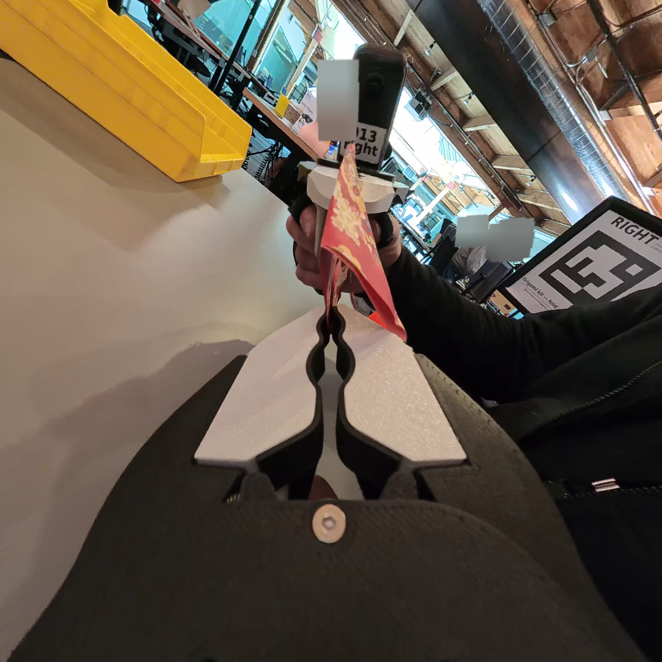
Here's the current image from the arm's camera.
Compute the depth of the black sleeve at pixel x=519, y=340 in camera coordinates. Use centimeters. About 40.2 cm from the camera.
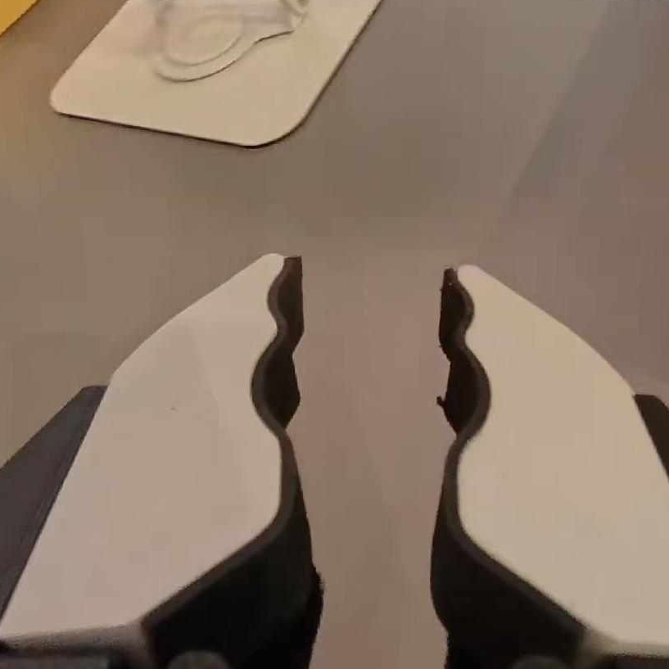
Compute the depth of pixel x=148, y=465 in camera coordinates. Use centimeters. About 8.1 cm from the camera.
